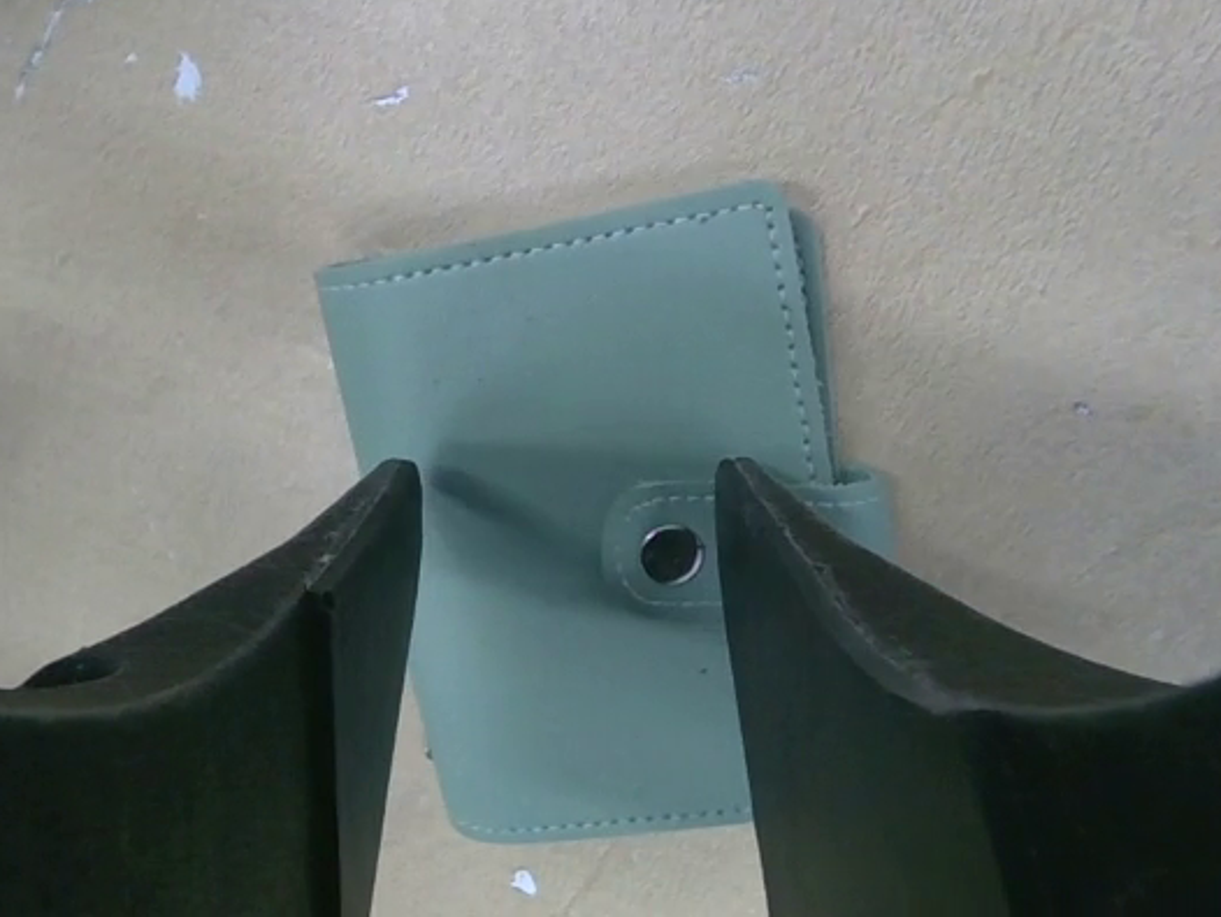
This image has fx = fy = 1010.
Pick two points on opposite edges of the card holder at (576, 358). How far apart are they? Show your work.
Physical size: about 10.5 cm
Edge pixels: (561, 226), (705, 822)
Size in pixels = sqrt((705 - 561)^2 + (822 - 226)^2) = 613 px
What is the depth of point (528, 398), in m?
0.160
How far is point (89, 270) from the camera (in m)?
0.183
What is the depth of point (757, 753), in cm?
11.9
